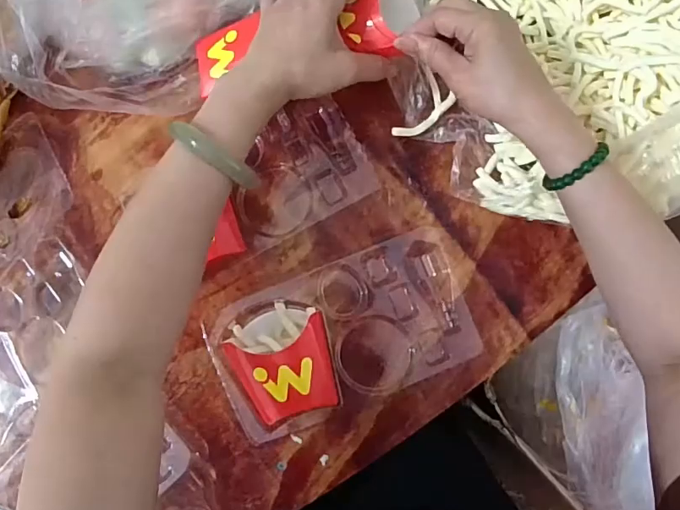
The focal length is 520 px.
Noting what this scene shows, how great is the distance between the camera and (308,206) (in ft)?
1.372

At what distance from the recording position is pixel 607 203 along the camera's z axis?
32.2 centimetres

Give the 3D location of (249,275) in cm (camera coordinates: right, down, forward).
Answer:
(-7.3, 1.6, 41.5)

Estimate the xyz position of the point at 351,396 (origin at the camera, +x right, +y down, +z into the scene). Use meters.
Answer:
(0.008, 0.114, 0.407)

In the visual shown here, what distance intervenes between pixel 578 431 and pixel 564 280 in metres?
0.316

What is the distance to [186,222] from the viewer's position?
30.6 cm

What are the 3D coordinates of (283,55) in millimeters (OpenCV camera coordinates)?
(-39, -135, 332)

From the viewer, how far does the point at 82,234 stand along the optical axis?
1.396ft

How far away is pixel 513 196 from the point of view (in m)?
0.408

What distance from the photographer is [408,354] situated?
405 mm

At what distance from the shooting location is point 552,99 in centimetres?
32.1

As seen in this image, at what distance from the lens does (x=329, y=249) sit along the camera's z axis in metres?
0.423

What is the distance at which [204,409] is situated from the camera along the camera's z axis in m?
0.402
